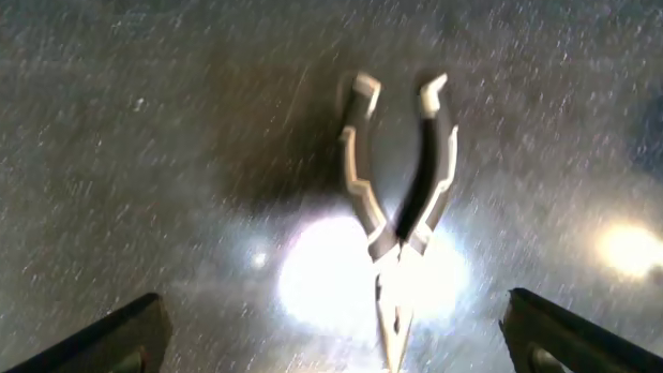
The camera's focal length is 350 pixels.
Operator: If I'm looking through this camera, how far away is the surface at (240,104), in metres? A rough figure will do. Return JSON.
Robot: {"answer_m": 0.18}
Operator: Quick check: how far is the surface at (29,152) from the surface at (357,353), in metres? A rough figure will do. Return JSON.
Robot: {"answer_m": 0.20}
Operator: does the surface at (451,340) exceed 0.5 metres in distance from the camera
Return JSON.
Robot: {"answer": false}
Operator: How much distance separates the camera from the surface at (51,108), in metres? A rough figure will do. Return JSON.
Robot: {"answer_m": 0.17}
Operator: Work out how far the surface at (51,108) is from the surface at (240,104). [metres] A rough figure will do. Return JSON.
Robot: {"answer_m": 0.09}
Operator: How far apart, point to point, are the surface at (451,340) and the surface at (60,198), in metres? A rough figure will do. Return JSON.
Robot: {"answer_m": 0.23}
